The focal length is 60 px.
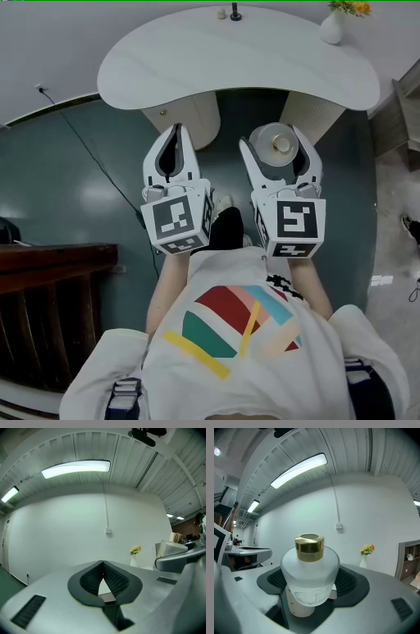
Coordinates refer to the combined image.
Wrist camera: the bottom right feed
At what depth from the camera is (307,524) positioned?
1126mm

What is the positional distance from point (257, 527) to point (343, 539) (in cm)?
371.8

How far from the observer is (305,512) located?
3.934 feet

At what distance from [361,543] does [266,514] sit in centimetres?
314.0

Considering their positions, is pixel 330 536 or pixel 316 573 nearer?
pixel 316 573

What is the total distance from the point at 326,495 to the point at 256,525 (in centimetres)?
360.7

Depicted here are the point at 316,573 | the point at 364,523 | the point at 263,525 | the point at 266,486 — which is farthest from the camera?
the point at 263,525

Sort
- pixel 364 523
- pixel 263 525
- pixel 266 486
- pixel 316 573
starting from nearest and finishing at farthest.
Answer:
pixel 316 573, pixel 364 523, pixel 266 486, pixel 263 525

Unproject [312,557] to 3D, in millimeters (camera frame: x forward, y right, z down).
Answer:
(60, -5, 27)

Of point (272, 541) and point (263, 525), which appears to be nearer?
point (272, 541)

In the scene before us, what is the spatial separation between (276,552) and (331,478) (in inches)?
90.82

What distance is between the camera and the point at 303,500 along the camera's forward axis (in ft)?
4.204

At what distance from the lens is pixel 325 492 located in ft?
3.621

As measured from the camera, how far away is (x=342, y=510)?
93.5cm

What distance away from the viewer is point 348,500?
3.017 ft

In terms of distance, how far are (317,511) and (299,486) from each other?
108.1 cm

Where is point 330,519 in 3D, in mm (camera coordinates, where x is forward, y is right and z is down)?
(982, 222, -187)

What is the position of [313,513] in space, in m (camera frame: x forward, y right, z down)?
(1.117, -0.054, -0.338)

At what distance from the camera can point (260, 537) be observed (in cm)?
189.3

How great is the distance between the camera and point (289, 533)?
4.186 feet

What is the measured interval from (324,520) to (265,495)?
2.155m

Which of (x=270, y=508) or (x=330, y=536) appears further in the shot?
(x=270, y=508)

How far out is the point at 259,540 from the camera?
1.943m
